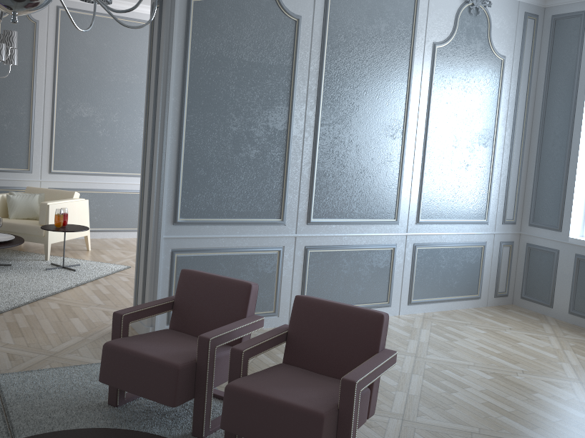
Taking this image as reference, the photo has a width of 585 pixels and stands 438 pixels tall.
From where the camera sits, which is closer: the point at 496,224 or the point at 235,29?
the point at 235,29

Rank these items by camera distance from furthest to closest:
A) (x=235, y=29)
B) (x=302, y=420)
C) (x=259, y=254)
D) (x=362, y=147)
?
(x=362, y=147) > (x=259, y=254) > (x=235, y=29) > (x=302, y=420)

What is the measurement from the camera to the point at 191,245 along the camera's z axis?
4129mm

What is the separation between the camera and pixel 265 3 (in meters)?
4.13

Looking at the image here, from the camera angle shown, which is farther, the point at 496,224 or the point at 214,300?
the point at 496,224

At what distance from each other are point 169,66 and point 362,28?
4.90 ft

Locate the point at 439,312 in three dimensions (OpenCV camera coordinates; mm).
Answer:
(1225, 779, 5313)

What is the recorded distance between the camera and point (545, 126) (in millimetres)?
5484

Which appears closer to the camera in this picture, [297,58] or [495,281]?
[297,58]

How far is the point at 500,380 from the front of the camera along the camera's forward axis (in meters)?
3.85

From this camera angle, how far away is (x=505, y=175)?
18.1ft

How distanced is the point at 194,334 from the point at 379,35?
265 cm

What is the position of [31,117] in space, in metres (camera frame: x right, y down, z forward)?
(-2.84, -1.11, 6.88)

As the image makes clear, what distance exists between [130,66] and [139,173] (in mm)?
1254

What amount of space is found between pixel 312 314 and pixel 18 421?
1.38 meters

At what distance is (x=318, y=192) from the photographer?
456cm

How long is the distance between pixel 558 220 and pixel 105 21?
17.1 ft

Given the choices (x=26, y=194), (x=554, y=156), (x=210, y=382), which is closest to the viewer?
(x=210, y=382)

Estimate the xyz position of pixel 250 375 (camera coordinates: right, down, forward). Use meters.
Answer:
(-0.17, 0.65, 2.66)

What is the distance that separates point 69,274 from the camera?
559 centimetres

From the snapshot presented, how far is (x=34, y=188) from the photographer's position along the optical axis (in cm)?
668

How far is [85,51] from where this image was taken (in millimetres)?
7061

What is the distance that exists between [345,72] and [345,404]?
108 inches
